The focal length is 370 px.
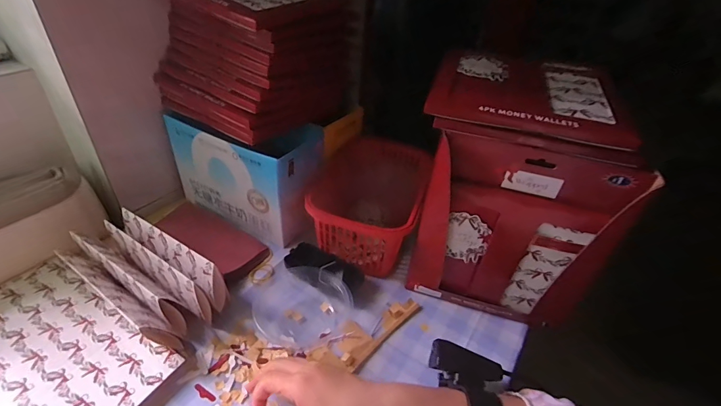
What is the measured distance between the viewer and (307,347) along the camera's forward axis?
439mm

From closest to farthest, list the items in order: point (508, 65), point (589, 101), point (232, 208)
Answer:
point (589, 101), point (508, 65), point (232, 208)

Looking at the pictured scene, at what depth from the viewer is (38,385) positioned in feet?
1.20

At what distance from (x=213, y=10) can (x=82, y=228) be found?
0.35 m

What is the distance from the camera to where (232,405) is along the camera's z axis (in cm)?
38.4

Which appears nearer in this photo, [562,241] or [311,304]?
[562,241]

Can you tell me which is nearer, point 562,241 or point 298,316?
point 562,241

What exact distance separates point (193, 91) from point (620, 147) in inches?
19.81

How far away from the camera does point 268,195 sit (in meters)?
0.52

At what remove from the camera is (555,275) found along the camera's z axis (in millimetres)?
435

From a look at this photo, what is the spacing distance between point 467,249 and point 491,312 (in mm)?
112

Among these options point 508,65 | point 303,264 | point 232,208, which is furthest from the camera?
point 232,208

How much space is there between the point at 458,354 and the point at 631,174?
0.24 metres

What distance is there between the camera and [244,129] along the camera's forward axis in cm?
46.6

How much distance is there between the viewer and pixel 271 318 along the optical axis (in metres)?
0.47

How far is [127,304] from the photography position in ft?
1.29

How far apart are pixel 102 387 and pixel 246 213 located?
0.28 meters

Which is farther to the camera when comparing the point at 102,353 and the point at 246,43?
the point at 246,43

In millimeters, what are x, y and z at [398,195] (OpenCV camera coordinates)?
(66, -13, 650)

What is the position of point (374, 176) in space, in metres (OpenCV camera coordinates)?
(0.025, -0.046, 0.646)

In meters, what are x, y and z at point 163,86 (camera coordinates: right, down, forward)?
(-0.288, -0.170, 0.530)

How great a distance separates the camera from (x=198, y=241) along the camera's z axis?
56.1cm

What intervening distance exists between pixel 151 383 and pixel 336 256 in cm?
26.0
